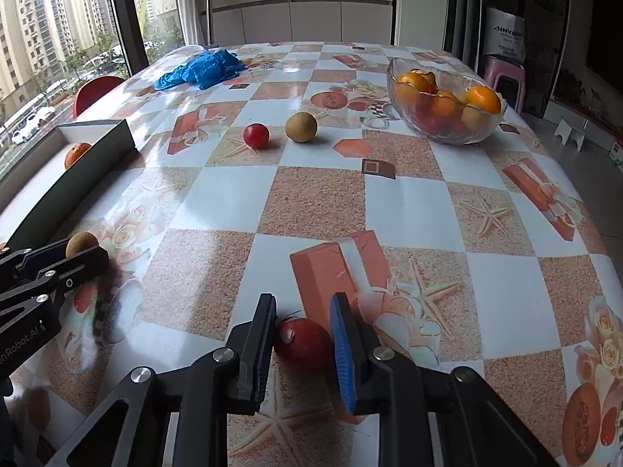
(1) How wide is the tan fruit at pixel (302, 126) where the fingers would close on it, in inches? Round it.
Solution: around 1 in
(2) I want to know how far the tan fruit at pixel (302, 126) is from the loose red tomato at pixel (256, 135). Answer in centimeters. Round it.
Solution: around 4 cm
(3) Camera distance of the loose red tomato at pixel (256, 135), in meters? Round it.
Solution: around 0.21 m
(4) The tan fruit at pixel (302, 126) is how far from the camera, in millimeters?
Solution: around 208 mm
